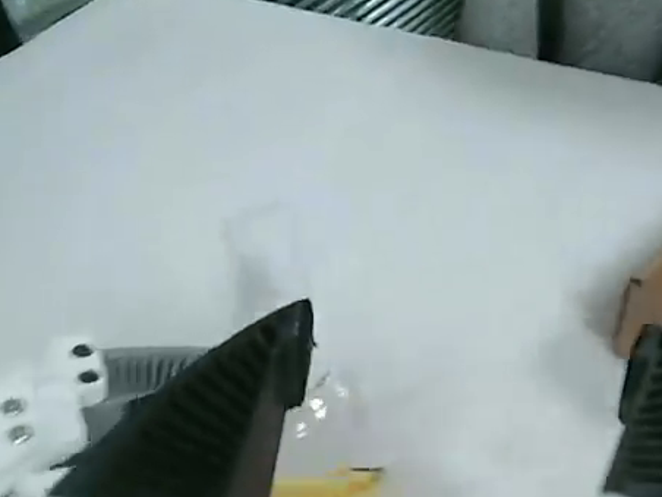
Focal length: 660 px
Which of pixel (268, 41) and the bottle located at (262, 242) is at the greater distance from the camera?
pixel (268, 41)
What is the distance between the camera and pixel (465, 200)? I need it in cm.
38.8
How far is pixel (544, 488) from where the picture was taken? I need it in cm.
26.7
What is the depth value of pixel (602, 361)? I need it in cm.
30.2
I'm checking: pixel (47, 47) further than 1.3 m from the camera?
No
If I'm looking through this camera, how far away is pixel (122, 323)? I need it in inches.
14.3
